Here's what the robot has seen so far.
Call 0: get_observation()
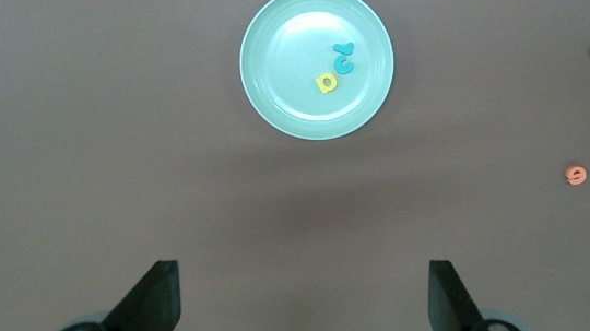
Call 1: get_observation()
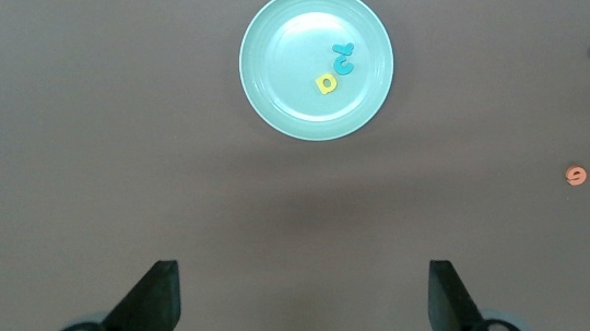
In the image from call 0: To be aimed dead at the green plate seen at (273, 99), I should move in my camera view up.
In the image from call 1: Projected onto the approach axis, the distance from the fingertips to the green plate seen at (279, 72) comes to 40.6 centimetres.
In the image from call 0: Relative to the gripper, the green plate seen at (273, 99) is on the left.
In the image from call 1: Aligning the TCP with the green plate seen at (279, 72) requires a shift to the left.
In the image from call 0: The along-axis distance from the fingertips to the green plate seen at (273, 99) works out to 40.6 centimetres.
